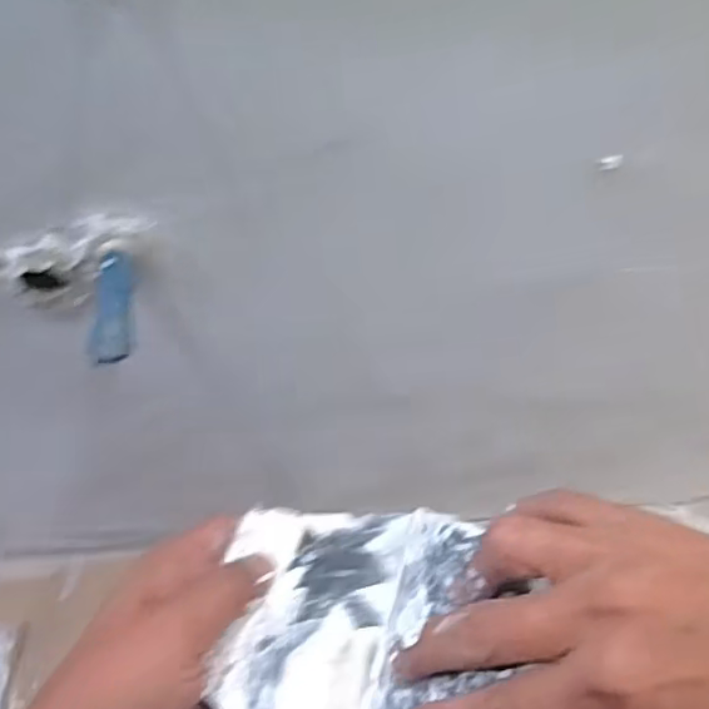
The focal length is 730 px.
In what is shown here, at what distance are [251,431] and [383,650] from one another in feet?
1.52

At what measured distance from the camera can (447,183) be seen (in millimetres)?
782

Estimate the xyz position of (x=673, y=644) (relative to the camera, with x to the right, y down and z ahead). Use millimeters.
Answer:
(100, 91, 230)

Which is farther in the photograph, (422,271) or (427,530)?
(422,271)

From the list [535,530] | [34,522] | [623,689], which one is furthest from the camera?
[34,522]

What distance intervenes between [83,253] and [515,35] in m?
0.52

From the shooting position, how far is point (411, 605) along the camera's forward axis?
32.4 cm

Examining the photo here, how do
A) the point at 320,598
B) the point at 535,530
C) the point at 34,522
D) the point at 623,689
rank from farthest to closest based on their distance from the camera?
the point at 34,522
the point at 320,598
the point at 535,530
the point at 623,689

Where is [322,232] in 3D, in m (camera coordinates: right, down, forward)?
(-0.033, -0.126, 0.755)

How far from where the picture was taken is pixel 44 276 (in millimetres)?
515

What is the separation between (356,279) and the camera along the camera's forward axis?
772 millimetres

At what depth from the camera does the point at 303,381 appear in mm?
769

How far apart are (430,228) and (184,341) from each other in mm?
285

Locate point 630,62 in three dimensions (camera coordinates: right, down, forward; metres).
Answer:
(0.346, -0.366, 0.918)

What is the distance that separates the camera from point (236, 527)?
0.36m

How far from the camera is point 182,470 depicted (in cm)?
72.4

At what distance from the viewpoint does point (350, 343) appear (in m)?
0.78

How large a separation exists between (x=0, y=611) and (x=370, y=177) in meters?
0.66

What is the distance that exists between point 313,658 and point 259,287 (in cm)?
48.8

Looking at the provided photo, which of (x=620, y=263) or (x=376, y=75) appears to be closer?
(x=376, y=75)

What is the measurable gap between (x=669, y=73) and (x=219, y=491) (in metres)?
0.73

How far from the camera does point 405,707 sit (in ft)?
0.95

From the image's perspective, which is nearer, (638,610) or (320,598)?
(638,610)
